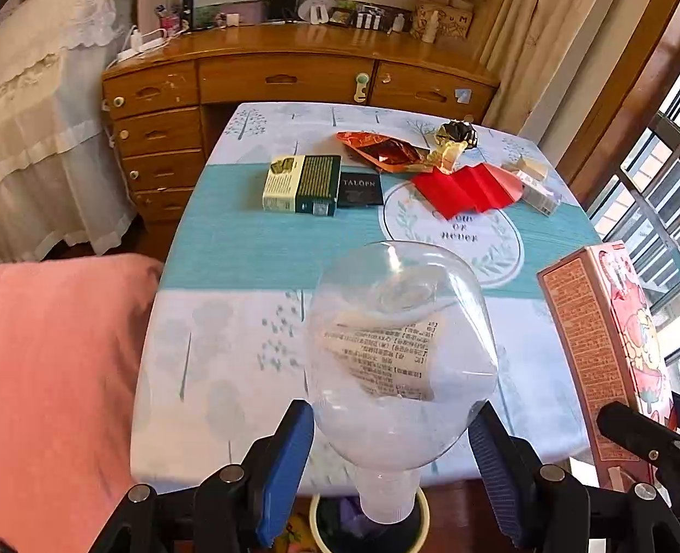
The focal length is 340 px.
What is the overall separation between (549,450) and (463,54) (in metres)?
1.160

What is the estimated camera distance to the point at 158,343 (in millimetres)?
285

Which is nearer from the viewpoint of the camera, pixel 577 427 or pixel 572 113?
pixel 577 427

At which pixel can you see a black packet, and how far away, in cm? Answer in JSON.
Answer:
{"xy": [360, 190], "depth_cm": 43.2}

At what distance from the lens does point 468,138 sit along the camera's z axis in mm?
509

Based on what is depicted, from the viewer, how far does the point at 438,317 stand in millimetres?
96

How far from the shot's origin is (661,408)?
101mm

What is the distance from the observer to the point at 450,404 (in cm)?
9.1

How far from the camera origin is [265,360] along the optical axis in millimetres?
285

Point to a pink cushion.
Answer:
(32,389)

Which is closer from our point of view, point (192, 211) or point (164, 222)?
point (192, 211)

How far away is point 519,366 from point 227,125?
1.934ft

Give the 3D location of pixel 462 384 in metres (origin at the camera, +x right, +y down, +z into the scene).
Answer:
(0.036, 0.031, 0.091)

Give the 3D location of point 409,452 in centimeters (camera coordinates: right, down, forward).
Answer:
(2.1, 5.7, 9.6)

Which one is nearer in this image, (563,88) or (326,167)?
(326,167)

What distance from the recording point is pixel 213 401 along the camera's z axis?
257mm

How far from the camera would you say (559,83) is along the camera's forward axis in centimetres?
59.5

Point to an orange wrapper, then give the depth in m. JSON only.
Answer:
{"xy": [381, 150], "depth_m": 0.464}

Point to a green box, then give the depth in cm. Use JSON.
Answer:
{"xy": [302, 184], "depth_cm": 39.3}

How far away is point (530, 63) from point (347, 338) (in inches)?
35.05

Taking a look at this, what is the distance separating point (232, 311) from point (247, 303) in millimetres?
16

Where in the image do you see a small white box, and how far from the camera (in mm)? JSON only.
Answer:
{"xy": [539, 198], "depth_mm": 458}

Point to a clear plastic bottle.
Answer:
(402, 350)
